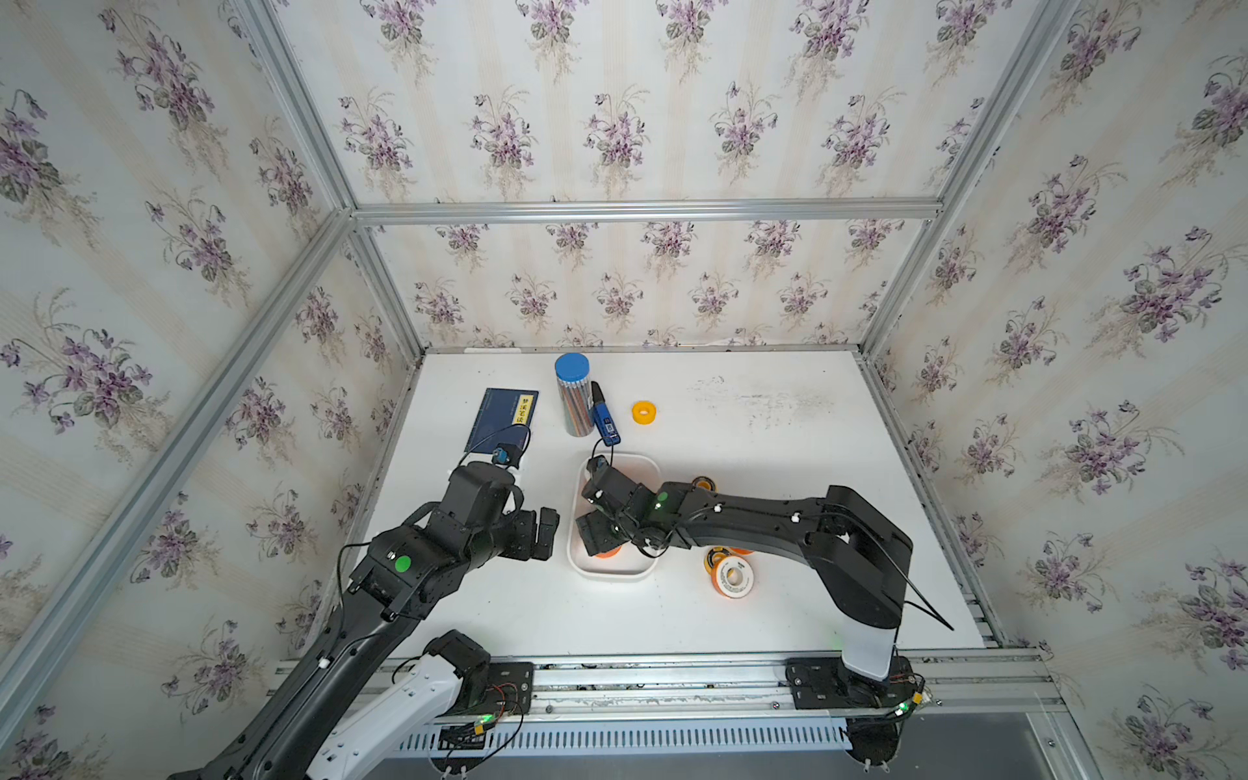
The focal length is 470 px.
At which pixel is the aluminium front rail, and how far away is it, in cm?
(696, 689), 76.2 cm
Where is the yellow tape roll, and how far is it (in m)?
(644, 413), 1.098 m
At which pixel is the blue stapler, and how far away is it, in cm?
(609, 433), 102.8 cm
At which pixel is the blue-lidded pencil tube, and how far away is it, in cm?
(573, 370), 93.5 cm
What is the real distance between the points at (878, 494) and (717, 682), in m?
0.50
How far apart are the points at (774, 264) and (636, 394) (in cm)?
44.3
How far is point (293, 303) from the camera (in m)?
0.77
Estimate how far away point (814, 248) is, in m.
1.08
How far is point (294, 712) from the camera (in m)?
0.40
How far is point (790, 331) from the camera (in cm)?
125.0
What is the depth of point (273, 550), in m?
0.77
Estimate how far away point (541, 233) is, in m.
1.03
